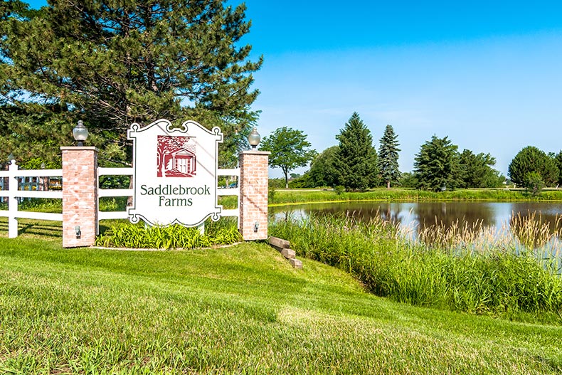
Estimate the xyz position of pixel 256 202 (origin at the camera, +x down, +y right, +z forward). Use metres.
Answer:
(0.35, -0.58, 9.70)

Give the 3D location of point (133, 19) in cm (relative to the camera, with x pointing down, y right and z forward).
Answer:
(-600, -527, 1466)

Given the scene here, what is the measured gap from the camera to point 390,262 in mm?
8414

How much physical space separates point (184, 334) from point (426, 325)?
2803mm

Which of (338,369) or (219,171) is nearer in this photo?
(338,369)

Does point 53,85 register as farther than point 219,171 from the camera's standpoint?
Yes

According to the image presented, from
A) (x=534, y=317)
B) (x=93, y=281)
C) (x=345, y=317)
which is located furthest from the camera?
(x=534, y=317)

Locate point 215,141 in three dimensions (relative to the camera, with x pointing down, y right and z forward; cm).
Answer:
(-106, -153, 955)

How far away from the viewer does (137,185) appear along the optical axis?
8.95m

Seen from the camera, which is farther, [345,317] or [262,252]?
[262,252]

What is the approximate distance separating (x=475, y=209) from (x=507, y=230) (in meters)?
24.3

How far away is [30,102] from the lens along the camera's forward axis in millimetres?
14305

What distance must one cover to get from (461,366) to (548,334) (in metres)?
2.82

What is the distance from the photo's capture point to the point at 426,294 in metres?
7.09

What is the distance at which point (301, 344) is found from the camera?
3137mm

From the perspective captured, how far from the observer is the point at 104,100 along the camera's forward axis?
14.7 meters

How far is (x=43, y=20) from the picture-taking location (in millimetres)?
13531

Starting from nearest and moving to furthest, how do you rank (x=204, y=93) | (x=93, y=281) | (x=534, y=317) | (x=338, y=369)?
(x=338, y=369)
(x=93, y=281)
(x=534, y=317)
(x=204, y=93)

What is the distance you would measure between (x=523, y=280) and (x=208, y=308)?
593 cm

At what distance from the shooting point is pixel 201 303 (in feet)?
14.4

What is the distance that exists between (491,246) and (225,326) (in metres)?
7.07

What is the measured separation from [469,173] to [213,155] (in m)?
57.8

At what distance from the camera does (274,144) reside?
61.1 m
